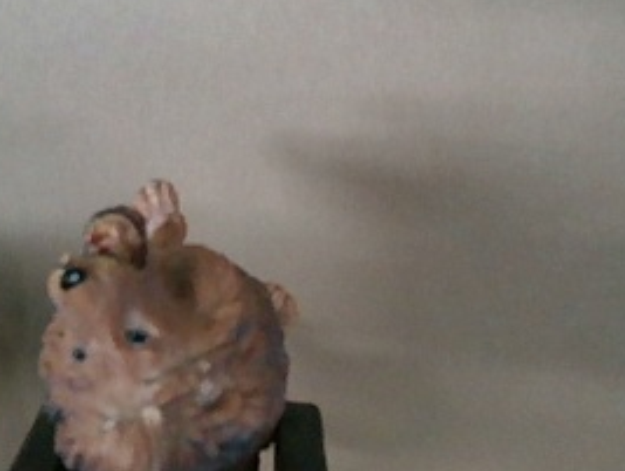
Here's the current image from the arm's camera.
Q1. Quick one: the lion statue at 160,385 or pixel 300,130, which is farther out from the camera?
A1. Pixel 300,130.

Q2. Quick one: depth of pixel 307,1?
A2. 8.5 in.

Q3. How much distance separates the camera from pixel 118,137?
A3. 9.3 in.

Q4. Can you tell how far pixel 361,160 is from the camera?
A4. 9.0 in.

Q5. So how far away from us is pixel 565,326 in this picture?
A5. 9.3 in.

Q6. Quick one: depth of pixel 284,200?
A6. 9.2 in.

